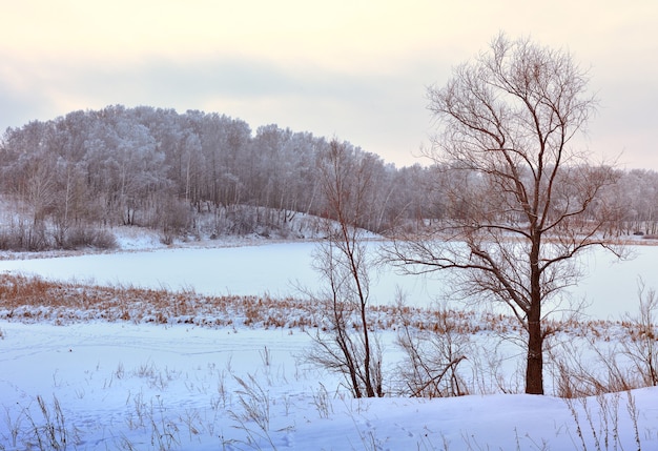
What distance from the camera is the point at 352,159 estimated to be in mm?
10281

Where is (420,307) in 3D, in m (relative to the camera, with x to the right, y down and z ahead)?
(3.41, 3.04, 16.05)

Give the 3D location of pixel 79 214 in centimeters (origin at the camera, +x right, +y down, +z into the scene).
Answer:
(-2498, -105, 4334)

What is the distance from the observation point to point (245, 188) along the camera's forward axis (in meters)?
66.8

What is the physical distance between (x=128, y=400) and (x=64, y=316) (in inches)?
366

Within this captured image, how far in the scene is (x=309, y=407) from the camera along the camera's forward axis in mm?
6055

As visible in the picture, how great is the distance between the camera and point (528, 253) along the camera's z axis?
923cm

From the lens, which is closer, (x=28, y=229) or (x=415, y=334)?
(x=415, y=334)

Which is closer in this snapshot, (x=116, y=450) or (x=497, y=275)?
(x=116, y=450)

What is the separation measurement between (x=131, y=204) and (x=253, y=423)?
56.0m

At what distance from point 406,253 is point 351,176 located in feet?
6.92

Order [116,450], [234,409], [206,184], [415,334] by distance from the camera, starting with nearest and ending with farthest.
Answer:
1. [116,450]
2. [234,409]
3. [415,334]
4. [206,184]

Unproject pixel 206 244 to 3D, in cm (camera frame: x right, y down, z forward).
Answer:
(-1413, 218, 4997)

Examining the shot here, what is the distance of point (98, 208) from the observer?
46031 millimetres

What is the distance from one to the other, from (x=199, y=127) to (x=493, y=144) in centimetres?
7728

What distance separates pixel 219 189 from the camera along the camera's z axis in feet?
216

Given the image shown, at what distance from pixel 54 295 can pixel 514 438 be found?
704 inches

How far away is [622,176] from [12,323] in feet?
57.6

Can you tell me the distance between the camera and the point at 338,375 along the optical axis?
1016 cm

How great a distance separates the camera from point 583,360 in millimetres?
10953

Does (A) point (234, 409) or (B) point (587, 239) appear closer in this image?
(A) point (234, 409)

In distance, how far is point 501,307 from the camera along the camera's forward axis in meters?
17.1

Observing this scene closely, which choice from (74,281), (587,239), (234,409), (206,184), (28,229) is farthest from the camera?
(206,184)
